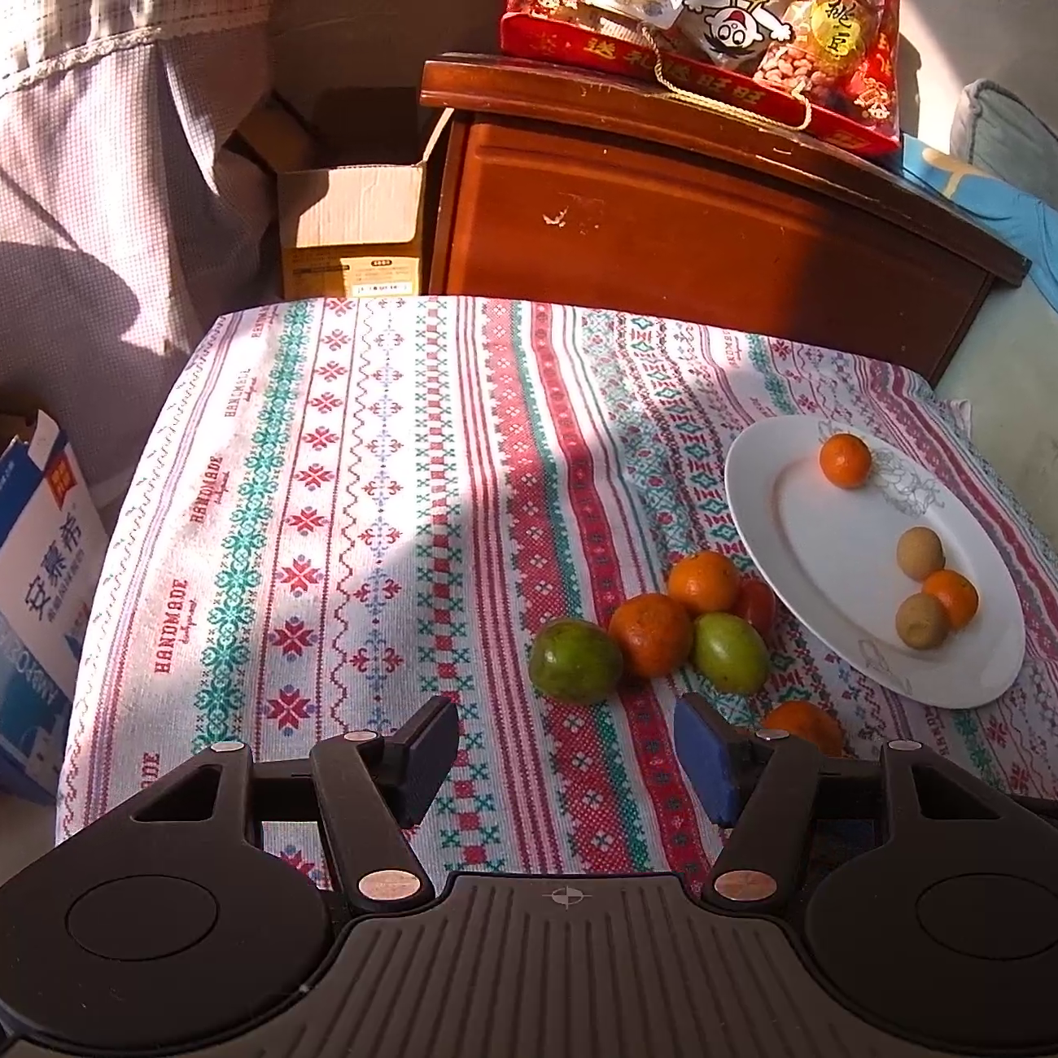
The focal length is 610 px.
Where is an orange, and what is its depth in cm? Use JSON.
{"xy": [651, 626], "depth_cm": 21.7}
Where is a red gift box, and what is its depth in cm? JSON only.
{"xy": [592, 45], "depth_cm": 40.4}
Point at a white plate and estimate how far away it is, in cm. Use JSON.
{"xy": [823, 545], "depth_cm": 29.7}
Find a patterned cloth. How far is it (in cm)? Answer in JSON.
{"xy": [366, 497], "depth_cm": 25.8}
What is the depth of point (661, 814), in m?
0.193
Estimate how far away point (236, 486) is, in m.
0.244
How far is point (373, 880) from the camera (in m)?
0.061
